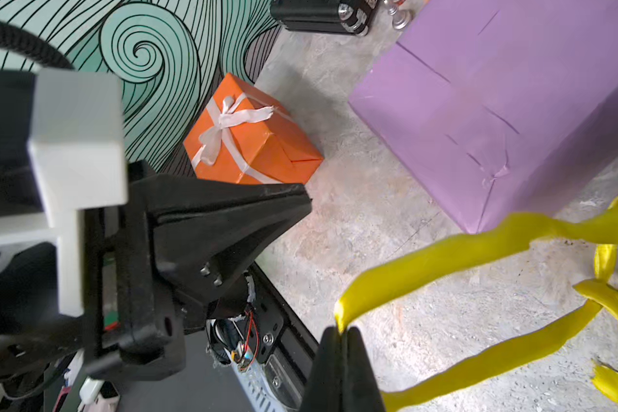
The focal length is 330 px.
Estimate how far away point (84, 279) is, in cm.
13.2
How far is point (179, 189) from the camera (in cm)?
16.3
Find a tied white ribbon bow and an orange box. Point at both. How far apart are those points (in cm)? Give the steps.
Tied white ribbon bow: pixel (215, 138), depth ≈ 47.0 cm
Orange box: pixel (266, 150), depth ≈ 42.1 cm
Difference in the image plane ≈ 8.6 cm
Depth difference = 47.0 - 42.1 = 4.9 cm
Distance = sqrt(difference in the image plane^2 + depth difference^2) = sqrt(8.6^2 + 4.9^2) = 9.9 cm
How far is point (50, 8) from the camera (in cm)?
48.3
